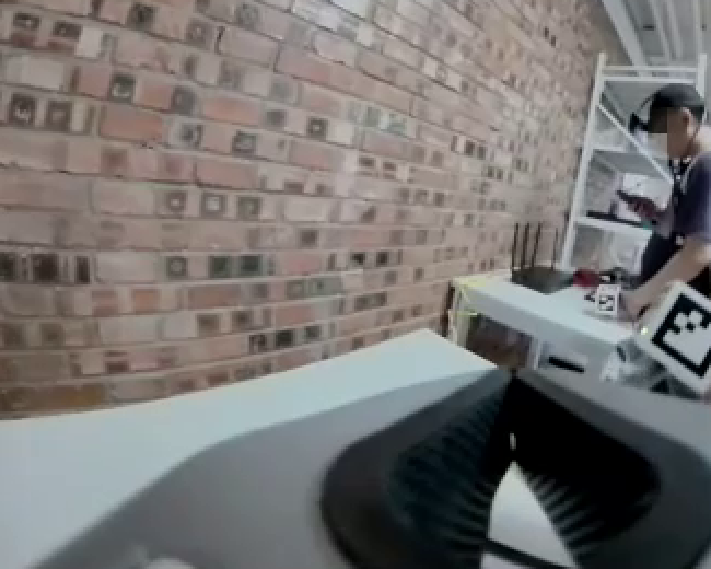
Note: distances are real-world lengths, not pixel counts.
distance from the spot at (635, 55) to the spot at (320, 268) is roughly 2.97 m
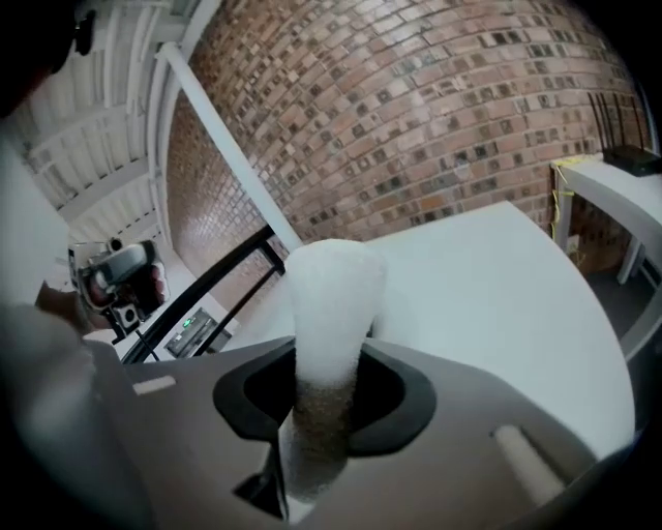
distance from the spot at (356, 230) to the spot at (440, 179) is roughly 0.44 m
